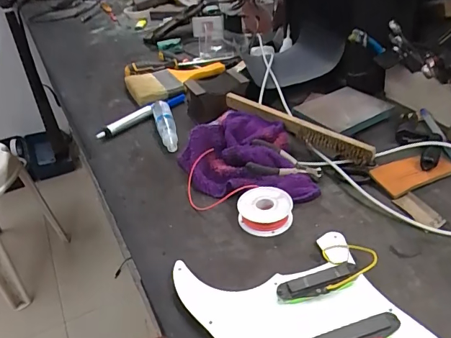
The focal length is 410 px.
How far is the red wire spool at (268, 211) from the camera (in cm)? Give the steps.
Edge pixels: (237, 207), (293, 207)
Real span ~ 6.5 cm
Span in the image = 293 - 237 = 56 px
Distance from the camera = focal length * real span / span in the image = 410 * 6.5 / 56 = 47.6 cm
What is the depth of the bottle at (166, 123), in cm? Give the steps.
Edge pixels: (158, 100), (174, 152)
Real span ~ 8.5 cm
Span in the image = sqrt((174 - 158)**2 + (152 - 100)**2) = 54 px
Distance from the camera = focal length * real span / span in the image = 410 * 8.5 / 54 = 64.5 cm
